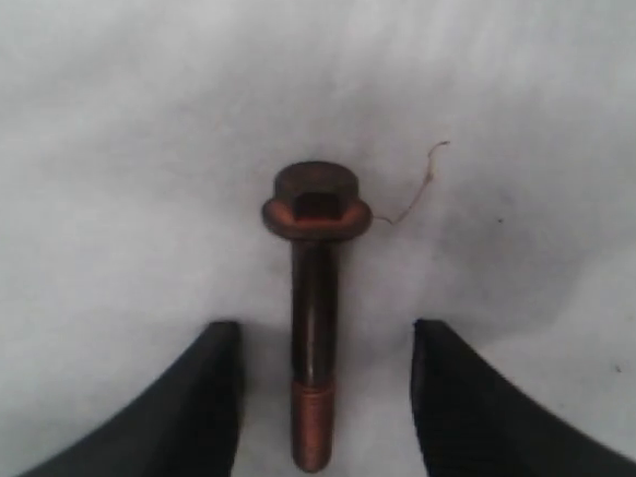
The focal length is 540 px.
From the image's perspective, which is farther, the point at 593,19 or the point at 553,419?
the point at 593,19

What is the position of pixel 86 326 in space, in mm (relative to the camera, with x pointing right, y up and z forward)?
(-49, -19, 116)

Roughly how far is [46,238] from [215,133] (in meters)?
0.039

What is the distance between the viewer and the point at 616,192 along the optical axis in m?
0.116

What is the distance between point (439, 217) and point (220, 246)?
1.83 inches

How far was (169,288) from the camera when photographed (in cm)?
11.4

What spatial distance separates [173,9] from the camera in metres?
0.091

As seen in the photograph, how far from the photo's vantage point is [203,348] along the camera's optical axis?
3.98 inches

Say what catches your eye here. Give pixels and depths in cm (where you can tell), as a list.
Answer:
- stray thread (430, 177)
- copper-coloured flange bolt (313, 335): 11.1 cm

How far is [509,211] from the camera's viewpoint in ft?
0.377

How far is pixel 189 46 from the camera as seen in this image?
0.094 m

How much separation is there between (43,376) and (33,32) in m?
0.072

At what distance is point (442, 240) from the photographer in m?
0.116

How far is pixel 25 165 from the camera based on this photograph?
0.100 m

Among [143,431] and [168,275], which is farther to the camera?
[168,275]

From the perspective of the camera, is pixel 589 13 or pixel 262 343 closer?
pixel 589 13

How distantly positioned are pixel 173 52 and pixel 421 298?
0.239 ft

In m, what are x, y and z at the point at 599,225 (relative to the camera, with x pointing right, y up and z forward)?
(0.062, 0.003, 0.119)
